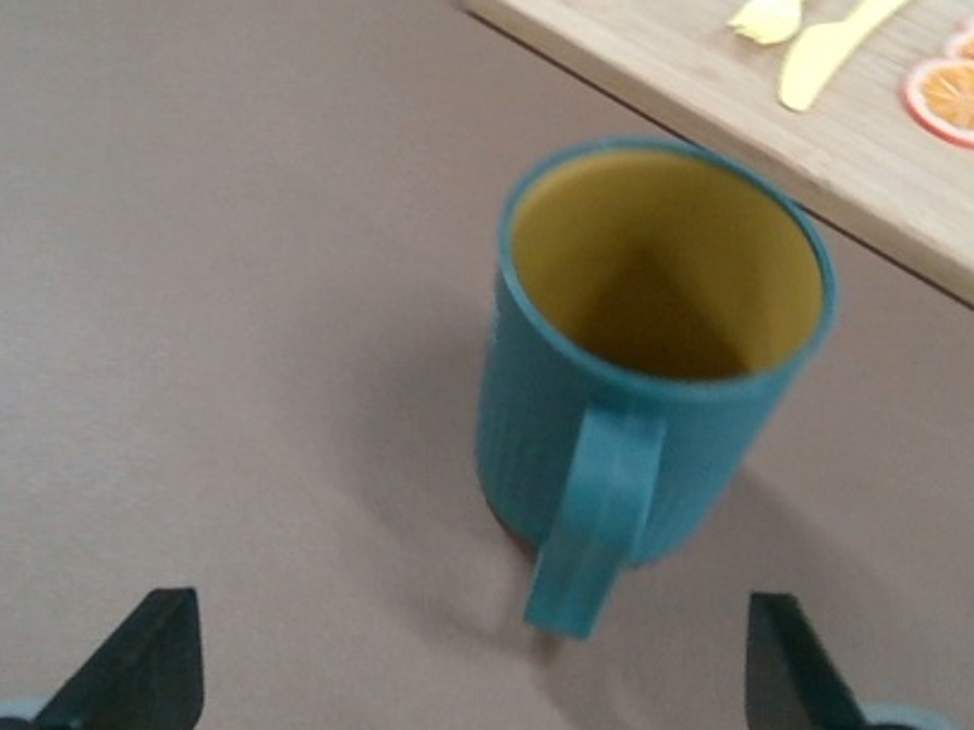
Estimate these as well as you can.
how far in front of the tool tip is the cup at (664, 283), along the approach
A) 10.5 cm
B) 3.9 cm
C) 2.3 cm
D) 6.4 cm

A

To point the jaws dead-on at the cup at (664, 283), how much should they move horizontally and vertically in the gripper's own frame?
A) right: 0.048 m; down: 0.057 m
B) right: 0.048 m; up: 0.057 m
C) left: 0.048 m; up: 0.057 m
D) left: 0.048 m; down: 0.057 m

B

